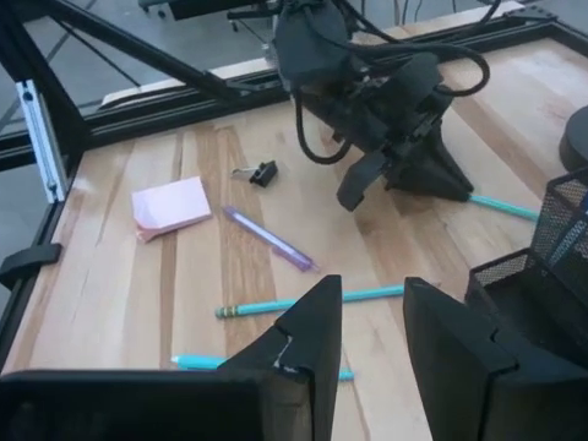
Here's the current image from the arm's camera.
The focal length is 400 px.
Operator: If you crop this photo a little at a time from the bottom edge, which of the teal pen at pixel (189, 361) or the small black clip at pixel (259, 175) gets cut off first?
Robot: the teal pen
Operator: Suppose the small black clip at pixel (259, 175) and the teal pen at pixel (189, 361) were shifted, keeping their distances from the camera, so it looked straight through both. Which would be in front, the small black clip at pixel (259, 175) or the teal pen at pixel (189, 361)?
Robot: the teal pen
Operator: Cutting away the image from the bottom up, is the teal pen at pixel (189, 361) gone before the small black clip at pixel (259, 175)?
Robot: yes
